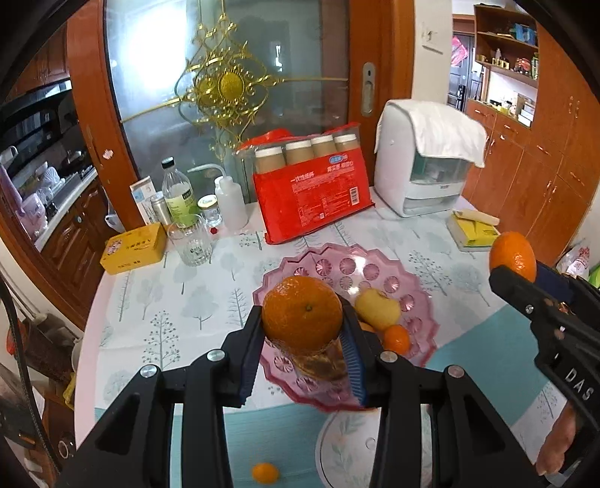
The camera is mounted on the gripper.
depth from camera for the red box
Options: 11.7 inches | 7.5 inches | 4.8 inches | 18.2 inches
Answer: 18.2 inches
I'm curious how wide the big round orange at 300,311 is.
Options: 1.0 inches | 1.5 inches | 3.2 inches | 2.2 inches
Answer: 1.5 inches
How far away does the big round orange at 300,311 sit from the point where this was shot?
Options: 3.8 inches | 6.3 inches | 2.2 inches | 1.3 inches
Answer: 3.8 inches
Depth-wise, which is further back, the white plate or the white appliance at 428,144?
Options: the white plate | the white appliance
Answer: the white appliance
